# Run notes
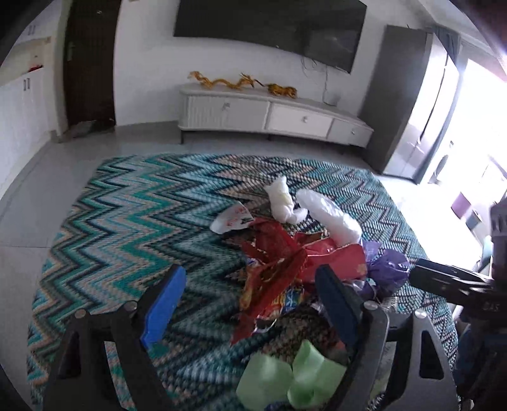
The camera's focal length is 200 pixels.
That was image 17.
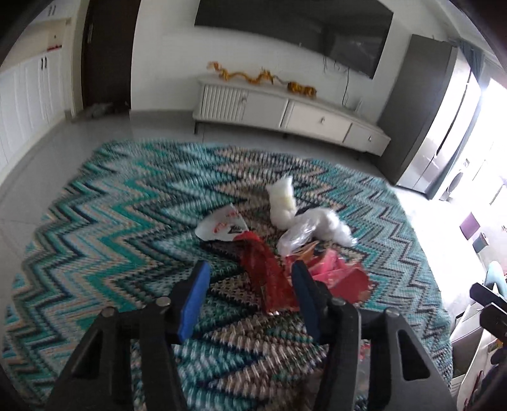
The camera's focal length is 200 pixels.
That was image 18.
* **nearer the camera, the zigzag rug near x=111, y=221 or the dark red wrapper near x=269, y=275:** The dark red wrapper.
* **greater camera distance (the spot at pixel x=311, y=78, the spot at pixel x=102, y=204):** The spot at pixel x=311, y=78.
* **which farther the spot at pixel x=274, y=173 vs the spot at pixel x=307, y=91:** The spot at pixel x=307, y=91.
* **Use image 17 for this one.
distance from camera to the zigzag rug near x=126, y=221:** 7.8 in.
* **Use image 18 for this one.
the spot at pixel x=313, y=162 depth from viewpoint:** 13.0 in.
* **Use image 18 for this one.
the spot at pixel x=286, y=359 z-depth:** 4.8 in.
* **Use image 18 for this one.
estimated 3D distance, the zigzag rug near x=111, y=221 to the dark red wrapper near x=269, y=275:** 6.7 in.
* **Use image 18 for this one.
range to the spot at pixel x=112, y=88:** 52.1 in.
